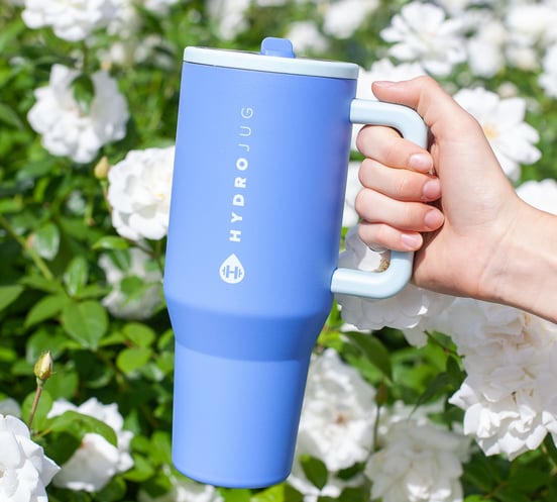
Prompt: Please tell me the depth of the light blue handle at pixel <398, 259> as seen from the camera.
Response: Looks like 89.3 cm.

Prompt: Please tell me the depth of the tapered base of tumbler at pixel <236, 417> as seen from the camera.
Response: Looks like 88.2 cm.

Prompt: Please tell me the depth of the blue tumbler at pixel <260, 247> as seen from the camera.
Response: Looks like 85.0 cm.

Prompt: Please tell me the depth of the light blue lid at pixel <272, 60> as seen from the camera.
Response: Looks like 83.3 cm.

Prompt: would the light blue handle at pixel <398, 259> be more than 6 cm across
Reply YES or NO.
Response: NO.

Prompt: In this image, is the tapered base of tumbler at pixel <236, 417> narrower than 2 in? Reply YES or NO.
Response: NO.

